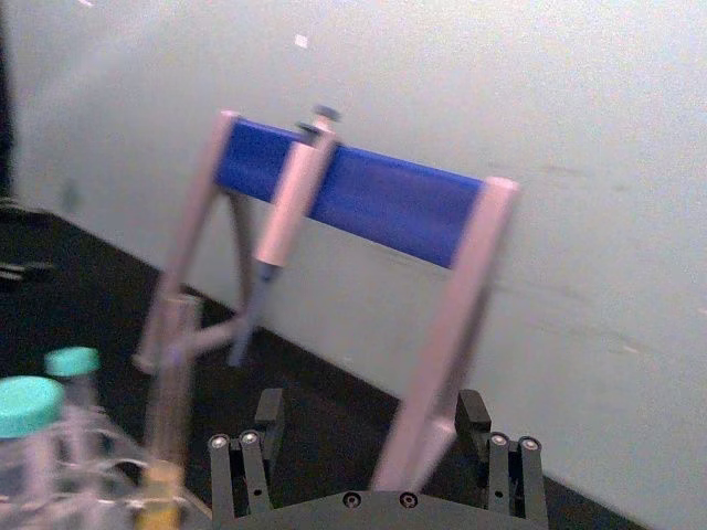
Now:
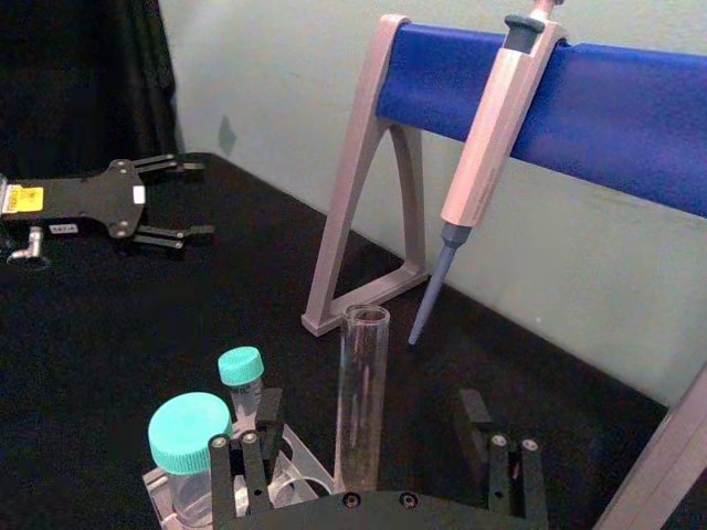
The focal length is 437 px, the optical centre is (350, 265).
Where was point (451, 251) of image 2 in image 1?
[266, 286]
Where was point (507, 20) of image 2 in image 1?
[298, 125]
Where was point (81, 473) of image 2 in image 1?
out of view
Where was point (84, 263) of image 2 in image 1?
out of view
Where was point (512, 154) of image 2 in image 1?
[310, 216]
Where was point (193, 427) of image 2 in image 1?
[21, 399]
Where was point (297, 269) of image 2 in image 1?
[132, 320]
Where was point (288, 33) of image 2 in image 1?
[143, 110]
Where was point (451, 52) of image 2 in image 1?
[271, 142]
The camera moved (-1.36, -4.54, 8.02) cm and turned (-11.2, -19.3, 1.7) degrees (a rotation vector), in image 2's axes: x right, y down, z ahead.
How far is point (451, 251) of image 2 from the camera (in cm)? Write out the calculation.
In image 1: (266, 286)
Lens distortion: small
Corrected for the turn = (266, 286) rotated by (11.2, 19.3, -1.7) degrees = (414, 200)
Parallax in y = 200 - 251 = -51 px
Pixels from centre = 200 - 265 = -65 px
Depth = (focal length * move down - pixels from centre * move ahead) / parallax = (437 * (-4.54) - (-65) * 8.02) / (-51) = (-1983.98 - (-521.3)) / (-51) = -1462.68 / (-51) = 28.7 cm
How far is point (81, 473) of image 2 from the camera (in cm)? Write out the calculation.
In image 1: out of view, so can't triangulate
Depth ≈ 29.8 cm
